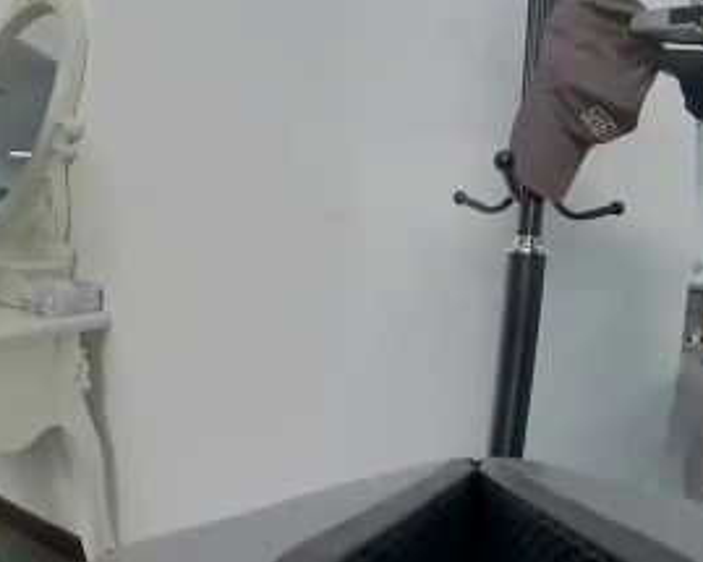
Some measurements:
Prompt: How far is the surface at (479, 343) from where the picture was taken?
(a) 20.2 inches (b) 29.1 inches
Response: b

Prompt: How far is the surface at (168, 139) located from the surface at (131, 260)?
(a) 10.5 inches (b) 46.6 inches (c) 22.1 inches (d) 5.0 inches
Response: a

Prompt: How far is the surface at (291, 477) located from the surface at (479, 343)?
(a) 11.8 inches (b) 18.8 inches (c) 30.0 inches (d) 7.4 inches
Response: b

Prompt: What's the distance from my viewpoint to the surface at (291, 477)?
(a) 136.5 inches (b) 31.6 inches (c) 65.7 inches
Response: b

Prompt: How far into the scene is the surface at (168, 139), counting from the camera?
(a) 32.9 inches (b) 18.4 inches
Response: a

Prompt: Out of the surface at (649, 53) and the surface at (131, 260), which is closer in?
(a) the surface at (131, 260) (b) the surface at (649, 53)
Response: b

